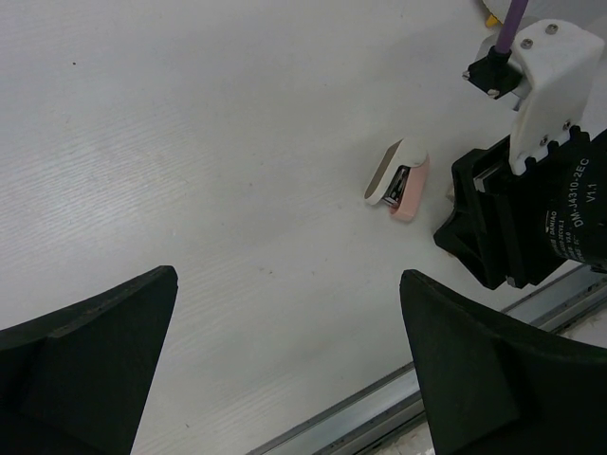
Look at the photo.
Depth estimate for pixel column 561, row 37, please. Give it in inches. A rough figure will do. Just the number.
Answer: 7
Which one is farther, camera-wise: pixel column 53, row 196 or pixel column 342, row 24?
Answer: pixel column 342, row 24
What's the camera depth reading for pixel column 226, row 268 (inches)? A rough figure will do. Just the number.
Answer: 12
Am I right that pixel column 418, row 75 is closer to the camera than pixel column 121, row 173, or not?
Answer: nope
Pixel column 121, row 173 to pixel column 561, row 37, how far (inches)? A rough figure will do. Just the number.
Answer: 11
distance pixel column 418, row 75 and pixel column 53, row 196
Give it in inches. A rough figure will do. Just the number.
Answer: 13
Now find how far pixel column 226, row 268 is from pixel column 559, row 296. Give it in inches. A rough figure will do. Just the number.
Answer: 13
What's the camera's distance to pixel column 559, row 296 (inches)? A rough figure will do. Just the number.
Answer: 14
